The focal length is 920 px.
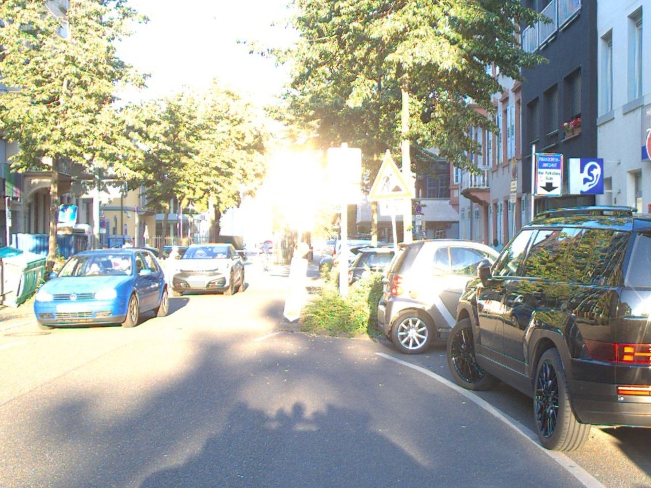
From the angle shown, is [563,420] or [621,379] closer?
[621,379]

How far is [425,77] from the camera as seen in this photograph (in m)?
17.9

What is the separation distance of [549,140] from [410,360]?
58.2ft

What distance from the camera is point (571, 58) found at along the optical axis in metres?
24.8

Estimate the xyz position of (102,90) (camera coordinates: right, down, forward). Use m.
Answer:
(-5.99, -3.95, 25.62)

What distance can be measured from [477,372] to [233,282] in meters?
20.2

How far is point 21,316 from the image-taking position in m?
21.3

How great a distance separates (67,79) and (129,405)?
19.7m

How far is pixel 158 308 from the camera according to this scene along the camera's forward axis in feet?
64.3

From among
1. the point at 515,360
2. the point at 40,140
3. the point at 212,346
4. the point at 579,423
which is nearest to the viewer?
the point at 579,423

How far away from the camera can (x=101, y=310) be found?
56.0 feet

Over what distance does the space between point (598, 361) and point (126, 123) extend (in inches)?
856

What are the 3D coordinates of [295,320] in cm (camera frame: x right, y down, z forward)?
(-60, 151, 1922)

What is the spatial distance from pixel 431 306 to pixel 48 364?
5034mm

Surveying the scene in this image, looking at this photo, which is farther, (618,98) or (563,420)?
(618,98)

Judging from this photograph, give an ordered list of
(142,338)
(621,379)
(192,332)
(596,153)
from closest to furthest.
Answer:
(621,379) < (142,338) < (192,332) < (596,153)

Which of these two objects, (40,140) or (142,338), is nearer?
(142,338)

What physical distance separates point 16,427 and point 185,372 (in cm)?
336

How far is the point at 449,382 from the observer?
32.8 feet

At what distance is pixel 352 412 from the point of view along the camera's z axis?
8227 millimetres

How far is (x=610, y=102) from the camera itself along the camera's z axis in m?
22.7

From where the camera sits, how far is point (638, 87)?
20490 millimetres

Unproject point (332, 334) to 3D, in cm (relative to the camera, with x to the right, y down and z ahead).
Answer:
(13, 147, 1569)
